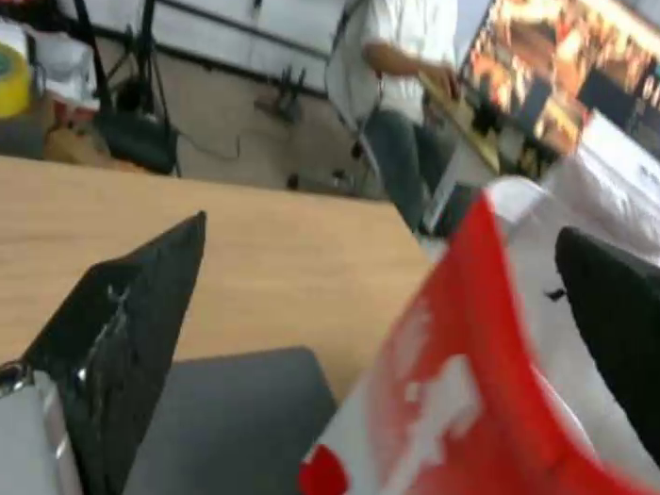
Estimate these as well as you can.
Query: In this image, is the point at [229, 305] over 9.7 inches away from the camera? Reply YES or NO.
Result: YES
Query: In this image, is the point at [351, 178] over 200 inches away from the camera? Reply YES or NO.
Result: NO
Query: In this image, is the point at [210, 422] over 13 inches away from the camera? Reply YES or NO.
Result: YES
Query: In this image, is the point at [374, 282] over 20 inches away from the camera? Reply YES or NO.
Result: YES
